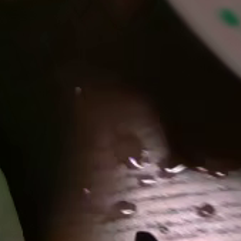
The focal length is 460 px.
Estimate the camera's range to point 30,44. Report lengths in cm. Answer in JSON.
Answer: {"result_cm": 11.3}
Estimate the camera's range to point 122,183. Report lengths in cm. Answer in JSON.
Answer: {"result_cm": 11.9}
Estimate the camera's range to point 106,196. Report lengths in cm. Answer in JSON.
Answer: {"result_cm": 12.1}
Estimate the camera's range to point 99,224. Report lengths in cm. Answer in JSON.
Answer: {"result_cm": 12.5}
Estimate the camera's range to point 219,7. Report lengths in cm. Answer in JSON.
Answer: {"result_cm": 10.0}
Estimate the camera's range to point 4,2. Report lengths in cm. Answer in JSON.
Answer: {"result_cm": 11.2}
